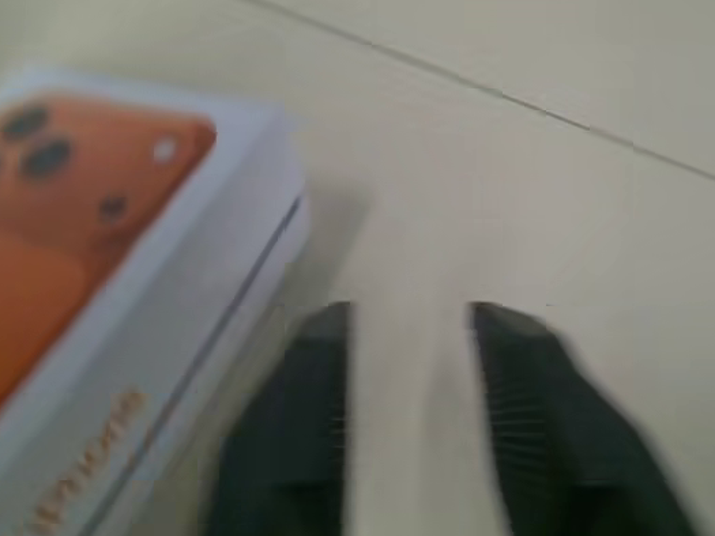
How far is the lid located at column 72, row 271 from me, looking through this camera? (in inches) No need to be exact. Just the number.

4

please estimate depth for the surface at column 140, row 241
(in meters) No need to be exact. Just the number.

0.12

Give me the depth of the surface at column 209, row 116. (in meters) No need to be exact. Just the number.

0.14

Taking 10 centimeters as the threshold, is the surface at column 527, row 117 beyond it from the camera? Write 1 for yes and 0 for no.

1

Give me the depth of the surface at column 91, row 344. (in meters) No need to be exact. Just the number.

0.10

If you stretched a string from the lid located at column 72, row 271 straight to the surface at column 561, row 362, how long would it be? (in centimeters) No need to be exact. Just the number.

10

